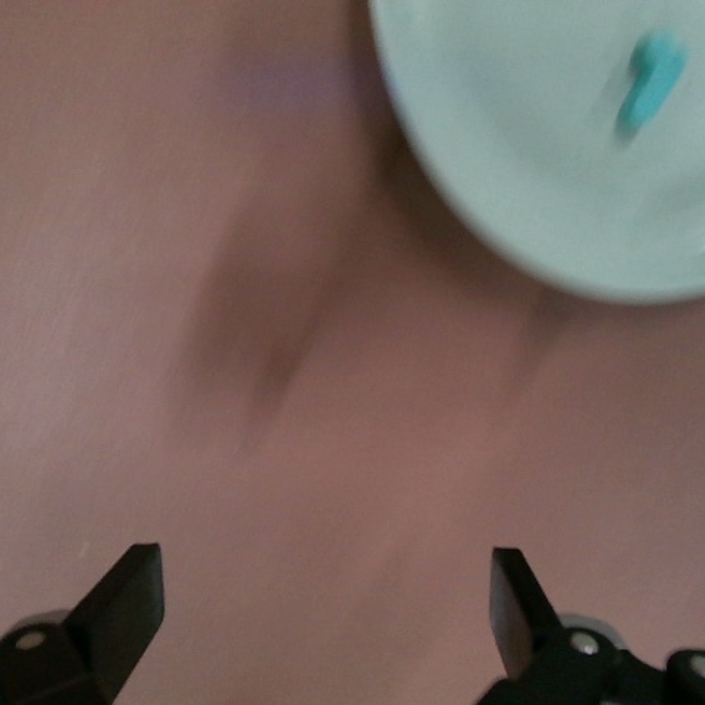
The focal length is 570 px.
Measure how far the green plate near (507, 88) is from the gripper's fingertips.
A) 26.2 centimetres
B) 15.8 centimetres
C) 43.4 centimetres
D) 72.1 centimetres
B

